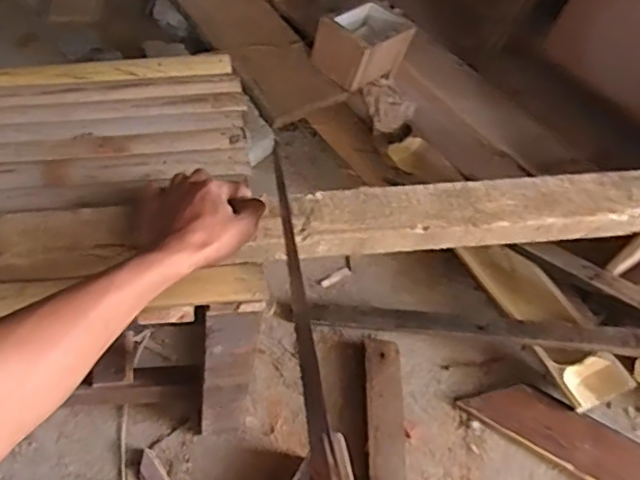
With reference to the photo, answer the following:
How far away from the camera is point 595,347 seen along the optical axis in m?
0.978

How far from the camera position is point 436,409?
97.0cm

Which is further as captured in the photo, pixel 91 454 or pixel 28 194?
pixel 91 454

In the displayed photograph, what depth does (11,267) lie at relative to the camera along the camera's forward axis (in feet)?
1.643

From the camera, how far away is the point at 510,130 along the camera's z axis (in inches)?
50.98

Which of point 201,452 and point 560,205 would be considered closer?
point 560,205

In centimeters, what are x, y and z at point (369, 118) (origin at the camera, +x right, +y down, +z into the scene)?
(9.0, -25.0, 125.4)

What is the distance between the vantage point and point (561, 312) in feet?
3.494

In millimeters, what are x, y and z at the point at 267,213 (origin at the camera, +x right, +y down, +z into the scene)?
(-56, -27, 585)

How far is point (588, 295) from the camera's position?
43.75 inches

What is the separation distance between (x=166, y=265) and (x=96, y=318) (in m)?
0.083

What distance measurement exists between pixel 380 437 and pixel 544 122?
0.784 m

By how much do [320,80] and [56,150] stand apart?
29.64 inches

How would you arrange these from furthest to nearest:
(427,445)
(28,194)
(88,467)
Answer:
(427,445), (88,467), (28,194)

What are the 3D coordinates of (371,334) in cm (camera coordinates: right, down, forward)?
(7.5, 15.5, 99.8)

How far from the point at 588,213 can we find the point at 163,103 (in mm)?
478

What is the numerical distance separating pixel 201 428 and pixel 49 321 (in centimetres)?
53.3

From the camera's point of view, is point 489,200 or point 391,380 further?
point 391,380

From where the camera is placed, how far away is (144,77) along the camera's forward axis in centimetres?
71.8

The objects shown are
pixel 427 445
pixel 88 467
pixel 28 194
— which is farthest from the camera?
pixel 427 445

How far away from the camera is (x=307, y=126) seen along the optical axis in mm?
1268

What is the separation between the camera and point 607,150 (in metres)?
1.280

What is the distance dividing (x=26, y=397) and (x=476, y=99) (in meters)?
1.194
